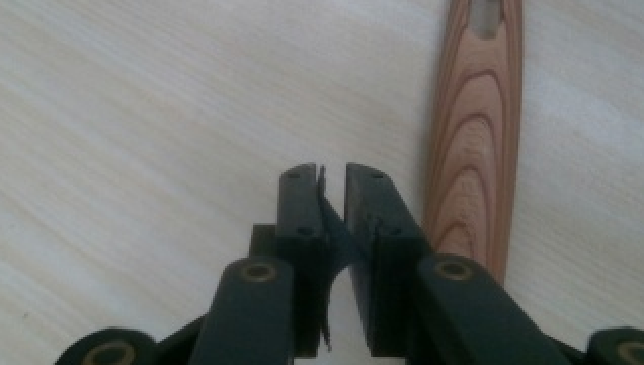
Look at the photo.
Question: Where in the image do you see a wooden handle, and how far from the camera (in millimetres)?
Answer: (472,118), 133 mm

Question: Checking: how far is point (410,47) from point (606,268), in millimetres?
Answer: 90

